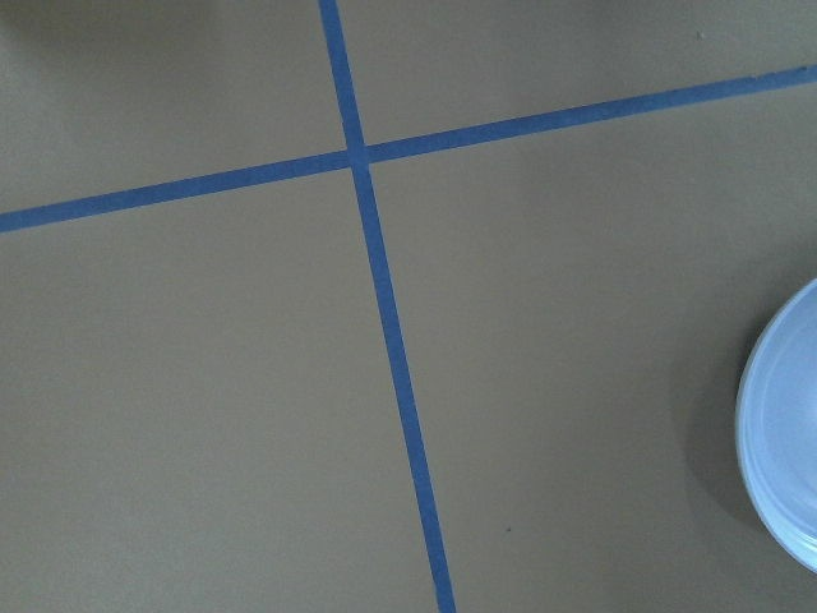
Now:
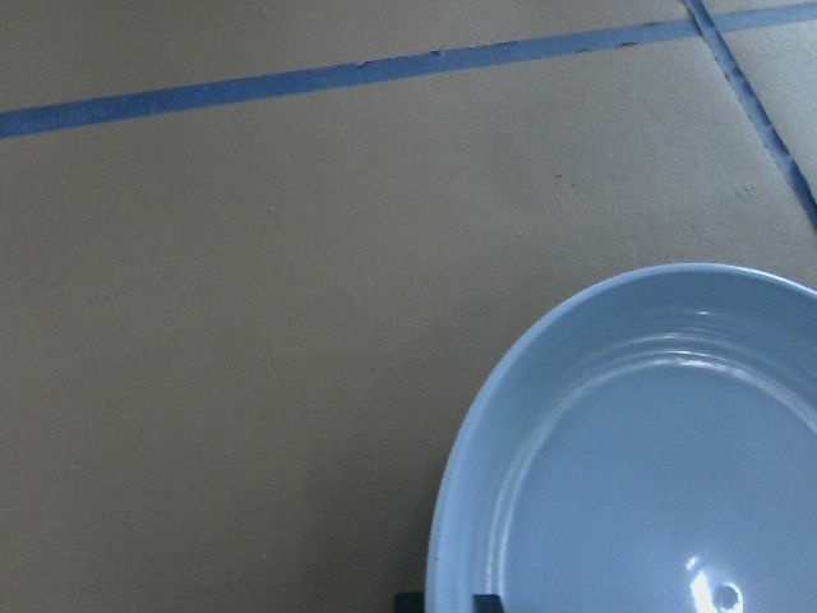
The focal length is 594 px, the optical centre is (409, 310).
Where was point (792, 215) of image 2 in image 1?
out of view
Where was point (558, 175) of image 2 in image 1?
out of view
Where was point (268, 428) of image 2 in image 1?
[677, 301]
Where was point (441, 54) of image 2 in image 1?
[807, 69]
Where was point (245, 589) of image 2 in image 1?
[659, 372]
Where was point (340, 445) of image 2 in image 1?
[710, 313]
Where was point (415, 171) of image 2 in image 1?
[777, 155]
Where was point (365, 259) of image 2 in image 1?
[739, 212]
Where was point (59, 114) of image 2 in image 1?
[583, 109]
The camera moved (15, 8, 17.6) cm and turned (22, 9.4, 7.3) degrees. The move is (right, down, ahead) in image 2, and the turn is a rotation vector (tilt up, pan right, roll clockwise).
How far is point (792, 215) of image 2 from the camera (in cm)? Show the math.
Same point in image 1: out of view, so can't triangulate
Depth ≈ 24.4 cm
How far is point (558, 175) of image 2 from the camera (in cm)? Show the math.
Same point in image 1: out of view, so can't triangulate
Depth ≈ 22.7 cm
